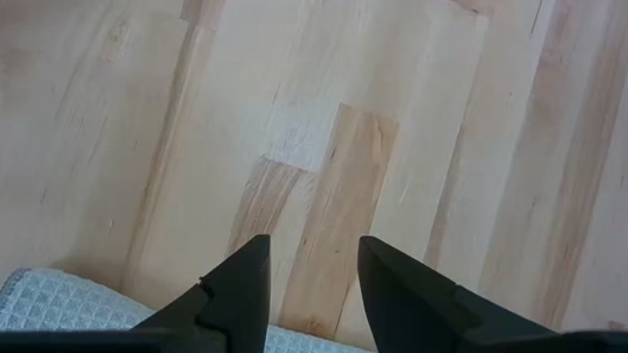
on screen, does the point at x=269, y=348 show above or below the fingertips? below
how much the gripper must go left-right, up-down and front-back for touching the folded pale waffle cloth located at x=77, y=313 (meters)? 0.123 to the left, then 0.083 down, then 0.077 forward
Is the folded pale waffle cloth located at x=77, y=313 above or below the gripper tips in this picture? below
